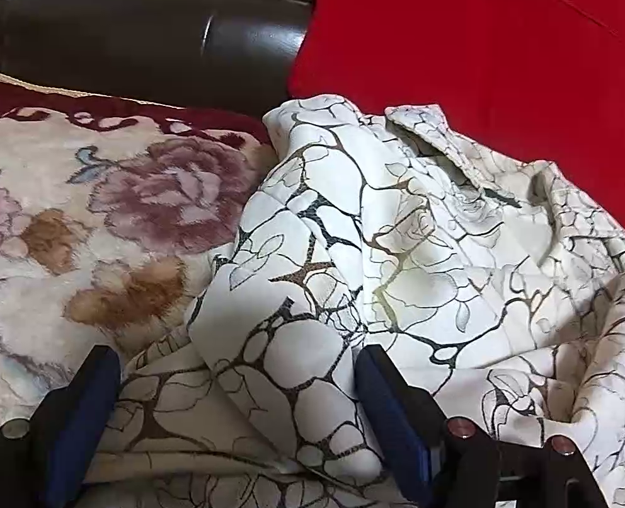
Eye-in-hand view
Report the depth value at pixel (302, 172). 17.2 cm
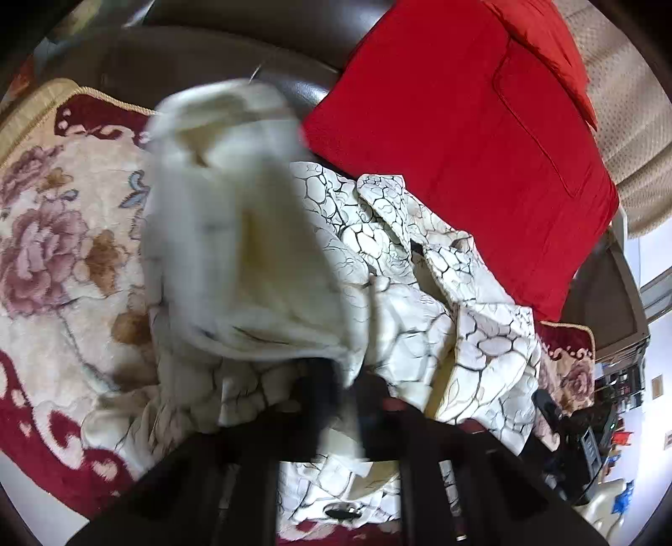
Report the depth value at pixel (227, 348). 9.6 cm
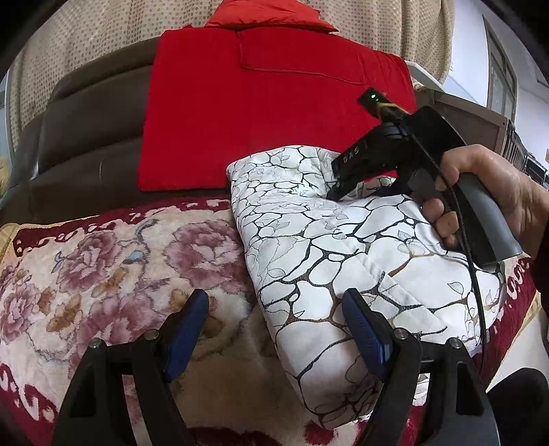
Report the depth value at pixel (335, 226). 16.3 cm
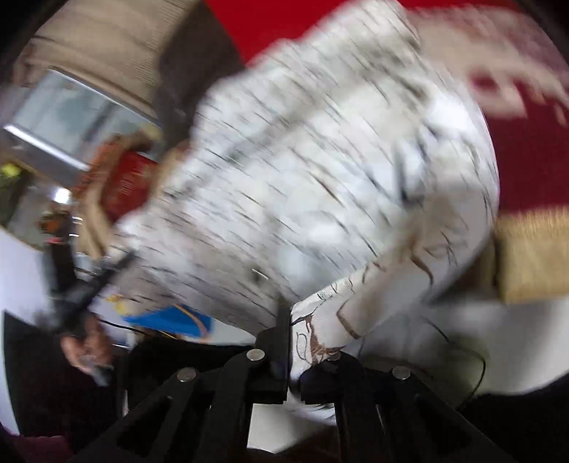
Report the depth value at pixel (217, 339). 87.3 cm
